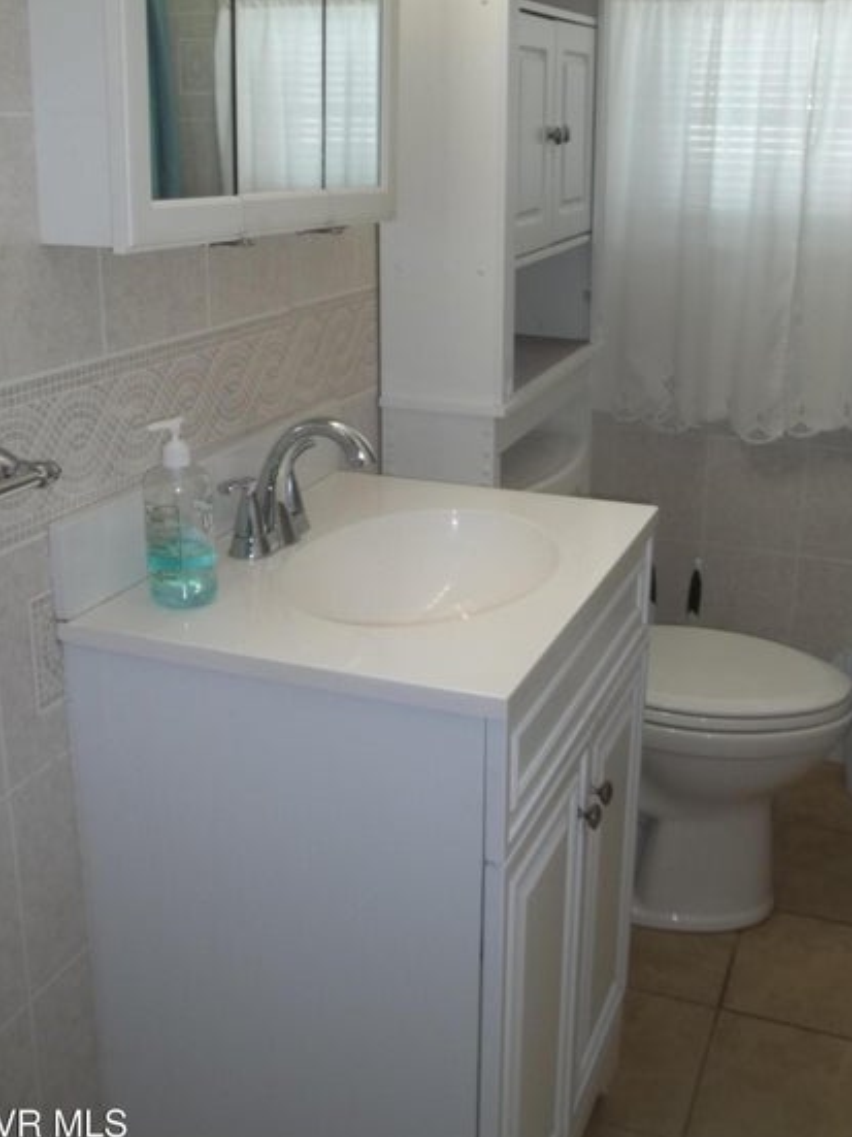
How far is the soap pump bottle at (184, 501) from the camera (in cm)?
127.4
